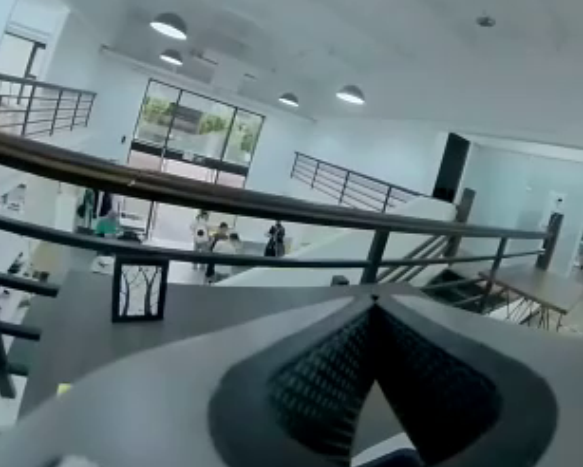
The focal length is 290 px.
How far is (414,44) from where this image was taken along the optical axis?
396.1 centimetres

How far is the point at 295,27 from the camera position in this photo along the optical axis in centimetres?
468.7

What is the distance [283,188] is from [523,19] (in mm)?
6355

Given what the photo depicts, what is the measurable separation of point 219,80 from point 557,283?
7.155 metres

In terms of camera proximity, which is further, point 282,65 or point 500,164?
point 282,65

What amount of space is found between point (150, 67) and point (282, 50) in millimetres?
3178

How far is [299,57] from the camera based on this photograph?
6004mm

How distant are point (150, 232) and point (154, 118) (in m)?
2.812

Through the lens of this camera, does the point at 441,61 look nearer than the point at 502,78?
No

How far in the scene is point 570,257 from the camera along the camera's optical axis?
12.151ft

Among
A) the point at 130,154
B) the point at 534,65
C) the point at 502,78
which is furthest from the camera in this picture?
the point at 130,154

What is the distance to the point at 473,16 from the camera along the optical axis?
8.294 ft

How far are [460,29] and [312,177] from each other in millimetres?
4622

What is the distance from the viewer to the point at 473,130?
11.944 ft

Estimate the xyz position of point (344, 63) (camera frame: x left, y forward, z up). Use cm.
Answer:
(-107.0, 573.3, 386.8)

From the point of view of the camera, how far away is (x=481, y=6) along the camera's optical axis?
2280mm

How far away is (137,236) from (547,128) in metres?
8.117

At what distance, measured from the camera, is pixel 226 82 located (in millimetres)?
6251

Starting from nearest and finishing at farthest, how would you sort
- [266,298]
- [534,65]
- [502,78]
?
[266,298], [534,65], [502,78]

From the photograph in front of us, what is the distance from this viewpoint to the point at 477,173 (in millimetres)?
5082

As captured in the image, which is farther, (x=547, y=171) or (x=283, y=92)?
(x=283, y=92)

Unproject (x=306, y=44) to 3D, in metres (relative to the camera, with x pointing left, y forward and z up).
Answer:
(-0.140, 5.291, 3.967)

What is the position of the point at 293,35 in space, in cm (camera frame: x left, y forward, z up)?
(16.0, 504.7, 399.8)
